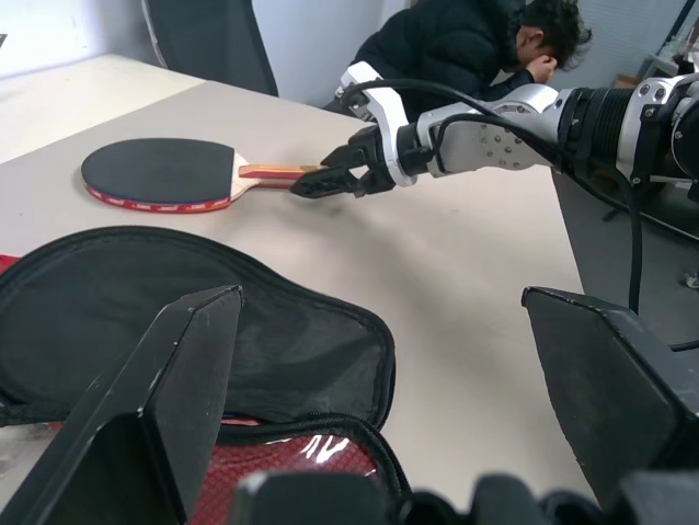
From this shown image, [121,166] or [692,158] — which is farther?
[121,166]

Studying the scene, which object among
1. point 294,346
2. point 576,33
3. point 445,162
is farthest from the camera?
point 576,33

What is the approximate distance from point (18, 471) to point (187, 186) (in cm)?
27.9

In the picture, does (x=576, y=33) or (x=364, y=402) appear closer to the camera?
(x=364, y=402)

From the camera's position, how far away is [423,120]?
1.211 ft

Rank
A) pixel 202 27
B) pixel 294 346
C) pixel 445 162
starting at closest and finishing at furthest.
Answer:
1. pixel 294 346
2. pixel 445 162
3. pixel 202 27

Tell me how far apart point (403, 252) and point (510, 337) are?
0.121m

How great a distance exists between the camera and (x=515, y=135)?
0.321 meters

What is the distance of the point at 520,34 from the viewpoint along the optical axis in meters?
1.116

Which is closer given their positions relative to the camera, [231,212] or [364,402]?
[364,402]

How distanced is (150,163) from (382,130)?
244 millimetres

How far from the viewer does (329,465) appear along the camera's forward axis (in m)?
0.223

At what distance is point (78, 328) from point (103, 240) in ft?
0.295

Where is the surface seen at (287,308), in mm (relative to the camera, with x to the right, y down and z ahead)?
(-45, 34, 314)

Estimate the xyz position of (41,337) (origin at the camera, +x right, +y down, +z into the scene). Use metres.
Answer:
(-0.186, 0.045, 0.258)

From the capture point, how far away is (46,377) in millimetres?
238

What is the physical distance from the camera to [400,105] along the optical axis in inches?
15.12

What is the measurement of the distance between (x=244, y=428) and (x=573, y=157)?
27.4 cm

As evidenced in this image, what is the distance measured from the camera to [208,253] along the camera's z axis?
1.132ft

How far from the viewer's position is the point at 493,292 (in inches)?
14.84

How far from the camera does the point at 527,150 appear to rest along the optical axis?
1.069 feet

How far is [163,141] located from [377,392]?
0.384m

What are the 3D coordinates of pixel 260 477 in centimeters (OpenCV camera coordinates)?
(-1.0, 2.4, 4.8)
